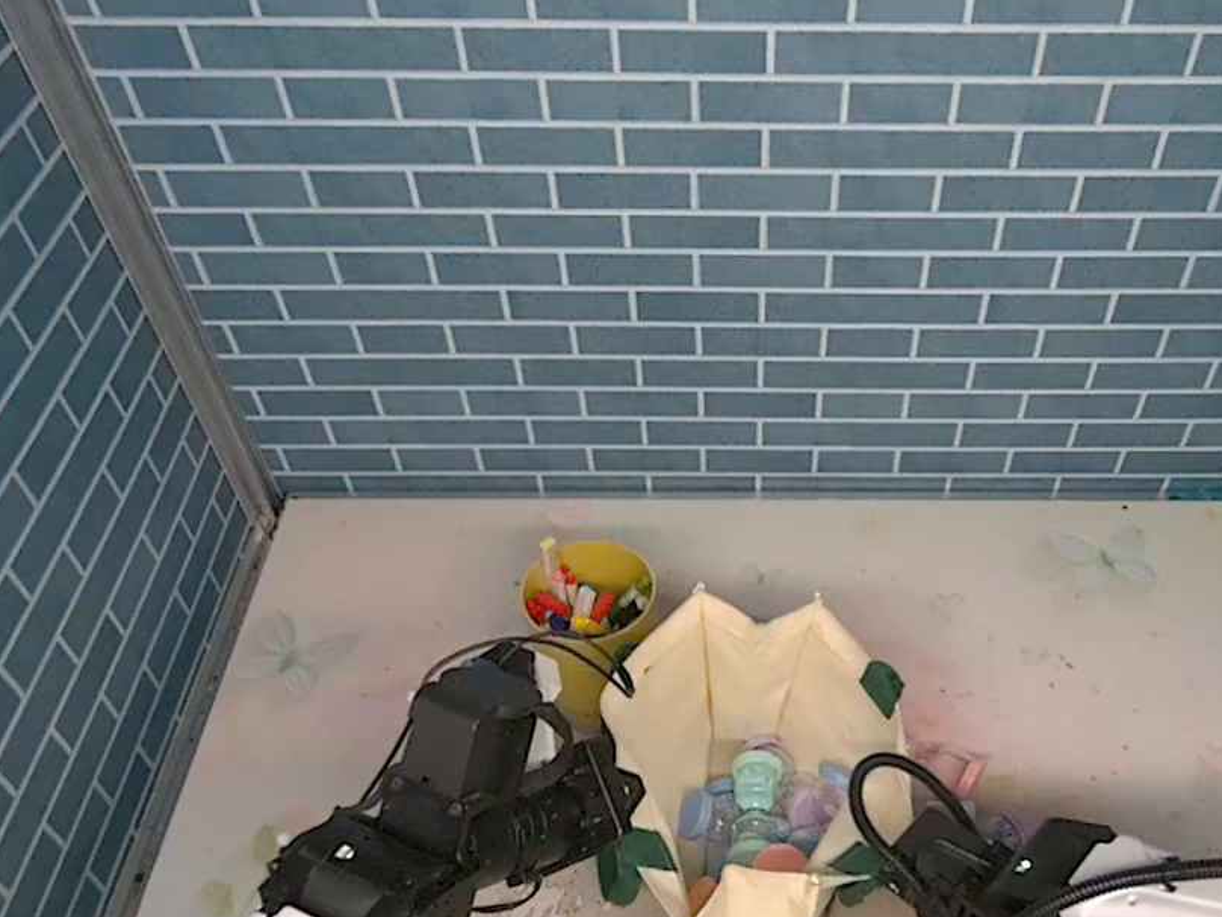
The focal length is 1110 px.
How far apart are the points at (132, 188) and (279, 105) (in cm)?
15.8
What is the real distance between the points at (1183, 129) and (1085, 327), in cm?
20.6
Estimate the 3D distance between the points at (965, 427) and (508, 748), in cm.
75.0
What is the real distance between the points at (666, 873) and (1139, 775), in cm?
49.7
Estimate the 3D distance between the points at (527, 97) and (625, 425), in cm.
36.0
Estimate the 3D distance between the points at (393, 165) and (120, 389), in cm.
31.8
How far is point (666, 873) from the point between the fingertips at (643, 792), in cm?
6.8
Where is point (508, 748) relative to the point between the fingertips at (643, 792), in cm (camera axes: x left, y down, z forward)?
5.4, -5.6, -18.4
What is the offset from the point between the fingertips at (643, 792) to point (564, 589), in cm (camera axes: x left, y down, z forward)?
8.9, -14.5, 19.7
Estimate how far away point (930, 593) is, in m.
1.15
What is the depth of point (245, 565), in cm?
123.0
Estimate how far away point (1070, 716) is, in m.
1.07
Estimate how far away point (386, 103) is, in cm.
92.5
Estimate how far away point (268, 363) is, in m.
1.13
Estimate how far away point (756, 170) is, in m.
0.97
